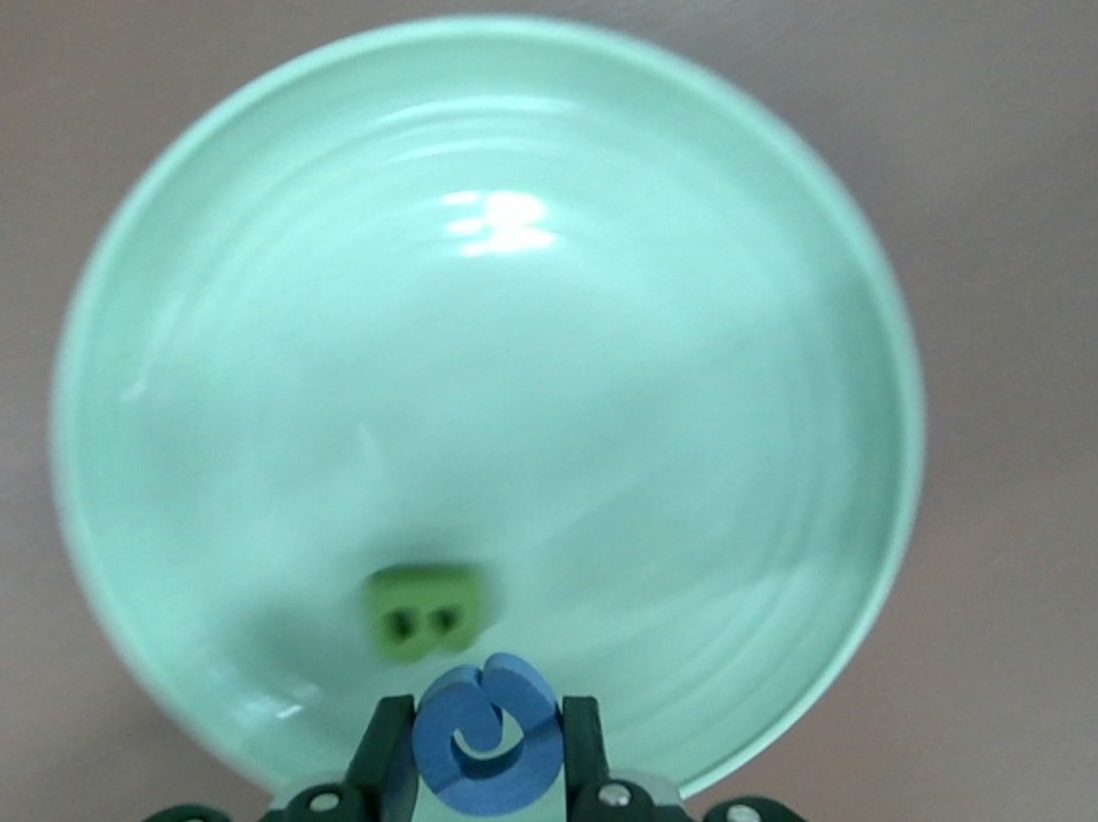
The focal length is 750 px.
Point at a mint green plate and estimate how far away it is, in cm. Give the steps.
Position in the image: (499, 297)
Edge pixels: (54, 400), (919, 408)
Size in the image = sqrt((919 - 54)^2 + (408 - 400)^2) = 865 px
True size ≈ 19.2 cm
Distance from the camera = focal length * true size / size in the image = 750 * 19.2 / 865 = 16.6 cm
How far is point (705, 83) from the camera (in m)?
0.148
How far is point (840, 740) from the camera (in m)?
0.223
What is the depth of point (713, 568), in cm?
20.2
